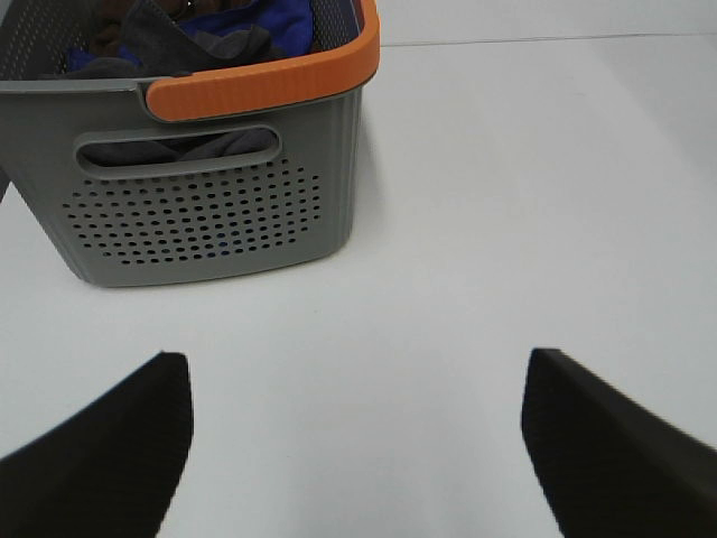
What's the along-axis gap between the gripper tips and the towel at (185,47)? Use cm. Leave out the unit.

36.1

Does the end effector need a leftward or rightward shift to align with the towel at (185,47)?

left

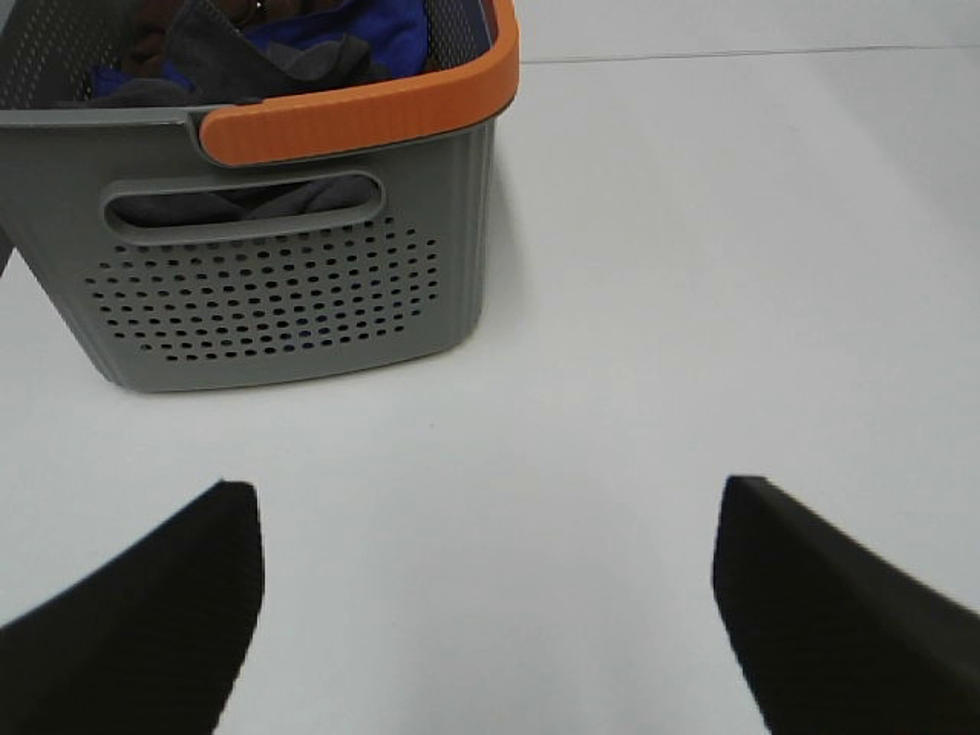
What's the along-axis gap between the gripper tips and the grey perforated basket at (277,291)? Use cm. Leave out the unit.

26.5

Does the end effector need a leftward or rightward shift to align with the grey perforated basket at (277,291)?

left

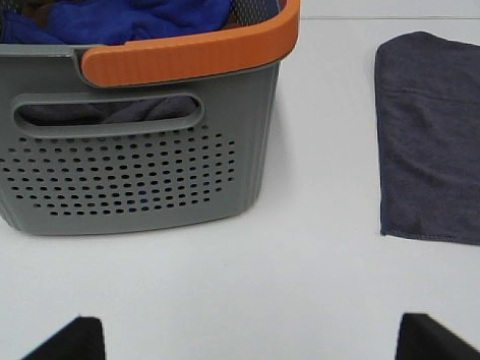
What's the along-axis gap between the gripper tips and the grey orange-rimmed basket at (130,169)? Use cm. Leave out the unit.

26.2

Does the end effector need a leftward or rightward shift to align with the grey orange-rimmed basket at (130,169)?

left

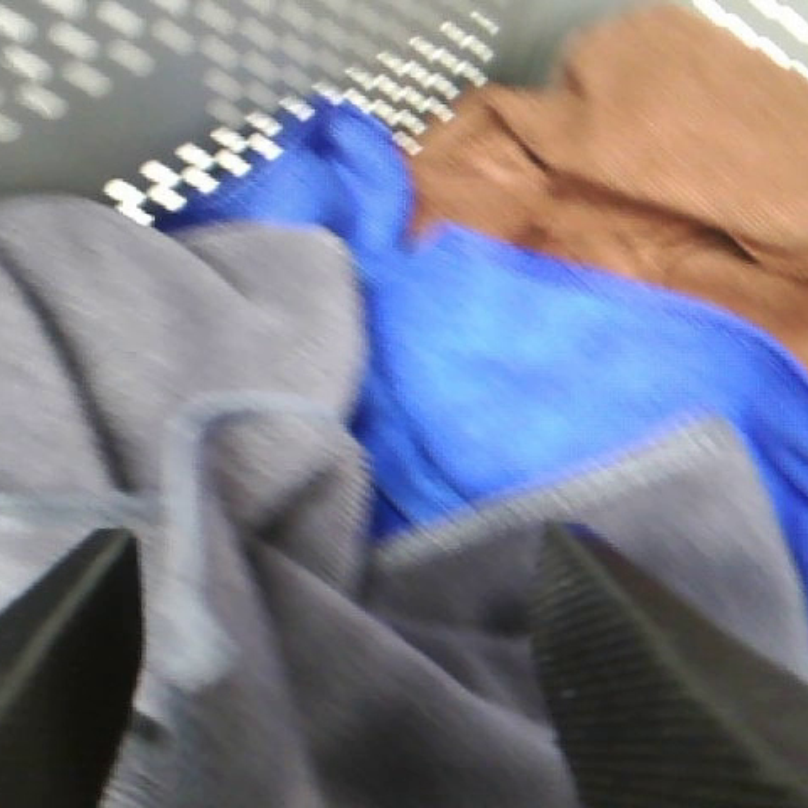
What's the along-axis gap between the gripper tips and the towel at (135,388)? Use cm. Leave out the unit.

6.4

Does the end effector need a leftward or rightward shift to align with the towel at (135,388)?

left

